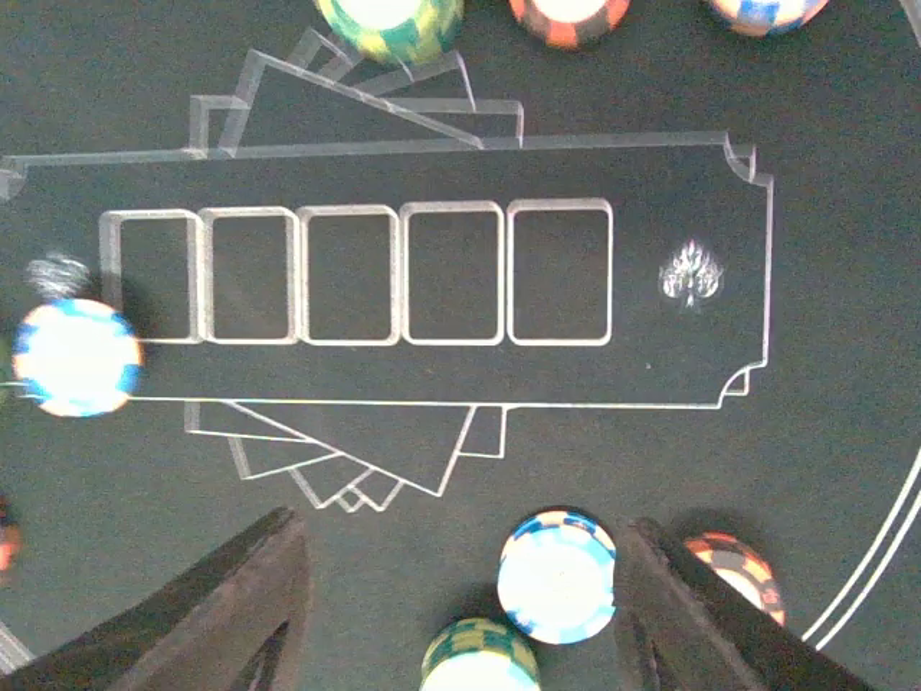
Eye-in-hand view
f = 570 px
From the lens, the blue-white chip at (78, 356) is about 0.188 meters away.
To bring the tool in line with the blue-white chip at (78, 356), nudge it left.
